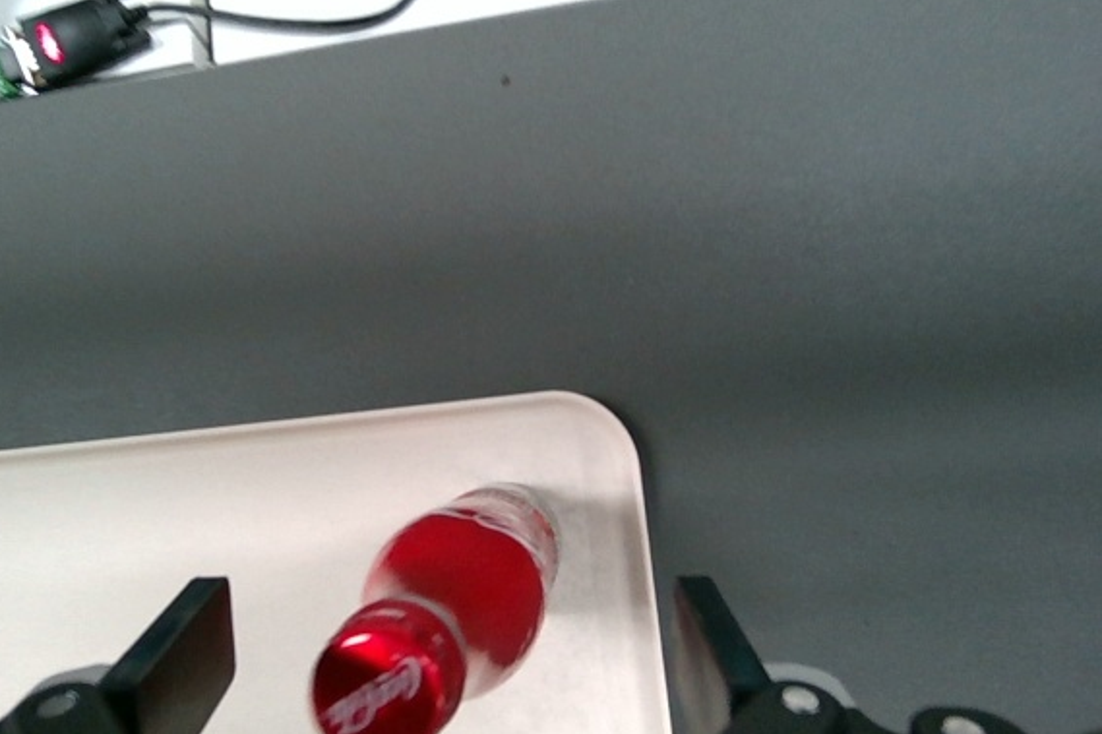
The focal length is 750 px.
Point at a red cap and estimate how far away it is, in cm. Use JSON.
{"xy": [390, 674], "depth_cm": 15.8}
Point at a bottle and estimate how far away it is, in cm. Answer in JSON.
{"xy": [446, 624], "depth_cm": 17.3}
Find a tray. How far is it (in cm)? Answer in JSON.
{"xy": [14, 566], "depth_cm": 33.8}
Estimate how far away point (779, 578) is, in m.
0.303
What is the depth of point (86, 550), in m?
0.335
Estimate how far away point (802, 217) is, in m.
0.321
